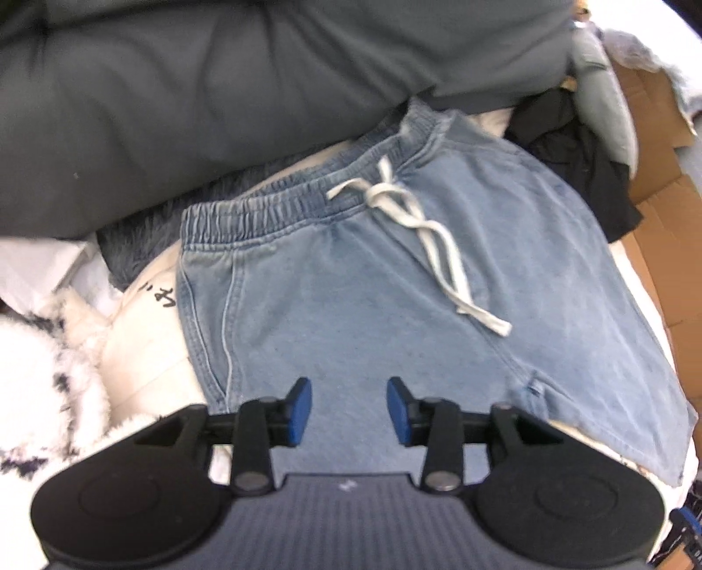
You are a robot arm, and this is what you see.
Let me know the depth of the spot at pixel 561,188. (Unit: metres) 0.339 metres
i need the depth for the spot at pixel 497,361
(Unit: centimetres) 28.5 centimetres
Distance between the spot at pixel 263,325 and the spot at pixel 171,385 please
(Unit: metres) 0.091 metres
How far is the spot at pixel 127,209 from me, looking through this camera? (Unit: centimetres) 22.7 centimetres
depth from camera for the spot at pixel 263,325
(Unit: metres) 0.235 metres
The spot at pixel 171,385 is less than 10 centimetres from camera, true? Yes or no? no
